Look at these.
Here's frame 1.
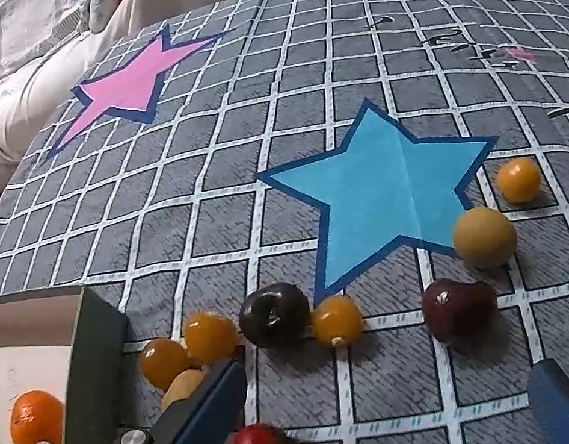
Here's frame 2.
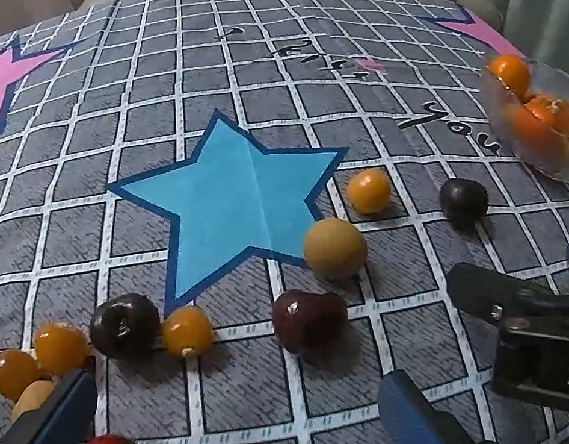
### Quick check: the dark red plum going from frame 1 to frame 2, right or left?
Left

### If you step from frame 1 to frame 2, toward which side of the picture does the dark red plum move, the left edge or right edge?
Left edge

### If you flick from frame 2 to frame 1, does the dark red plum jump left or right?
Right

